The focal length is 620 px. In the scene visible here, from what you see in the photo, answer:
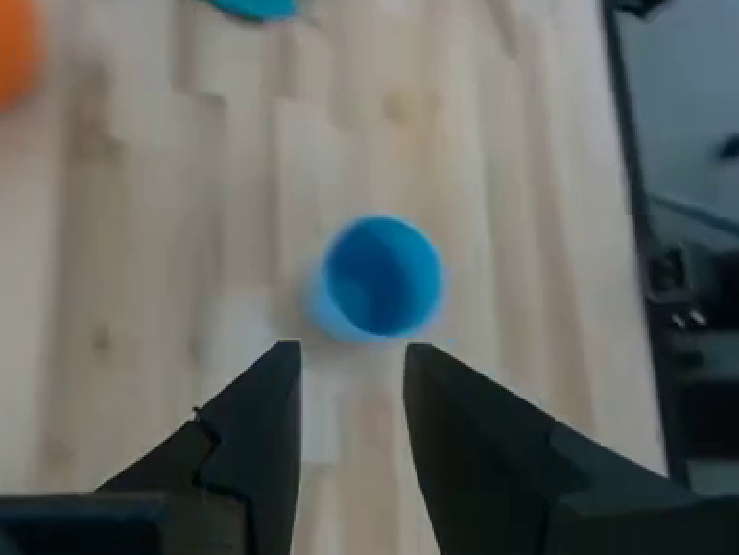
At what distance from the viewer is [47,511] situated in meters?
0.033

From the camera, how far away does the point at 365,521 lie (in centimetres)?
45.2

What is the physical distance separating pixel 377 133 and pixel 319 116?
0.166ft

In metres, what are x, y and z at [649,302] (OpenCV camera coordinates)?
(0.236, 0.021, 0.559)

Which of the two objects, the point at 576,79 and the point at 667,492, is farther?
the point at 576,79

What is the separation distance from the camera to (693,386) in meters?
1.171

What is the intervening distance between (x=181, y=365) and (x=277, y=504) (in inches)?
15.03

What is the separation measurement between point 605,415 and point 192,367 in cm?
33.3

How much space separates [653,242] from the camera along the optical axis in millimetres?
556

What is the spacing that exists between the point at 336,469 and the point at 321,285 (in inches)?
5.65

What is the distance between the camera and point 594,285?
553mm

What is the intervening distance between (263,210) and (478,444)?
0.421 metres

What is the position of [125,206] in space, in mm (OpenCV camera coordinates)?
(-182, -53, 446)

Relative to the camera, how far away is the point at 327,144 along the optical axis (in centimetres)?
50.8

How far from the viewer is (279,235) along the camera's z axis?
47.8cm

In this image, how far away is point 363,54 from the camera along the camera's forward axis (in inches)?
21.12

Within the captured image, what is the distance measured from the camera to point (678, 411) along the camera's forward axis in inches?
21.71

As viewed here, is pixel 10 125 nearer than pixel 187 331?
Yes

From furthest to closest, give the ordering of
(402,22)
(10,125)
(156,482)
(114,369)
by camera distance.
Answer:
(402,22) → (114,369) → (10,125) → (156,482)

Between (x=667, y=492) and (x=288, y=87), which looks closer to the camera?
(x=667, y=492)

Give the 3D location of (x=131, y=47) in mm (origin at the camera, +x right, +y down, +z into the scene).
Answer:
(-190, -184, 473)

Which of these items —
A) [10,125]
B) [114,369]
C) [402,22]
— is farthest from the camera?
[402,22]

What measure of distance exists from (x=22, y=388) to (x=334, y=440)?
24.0 cm
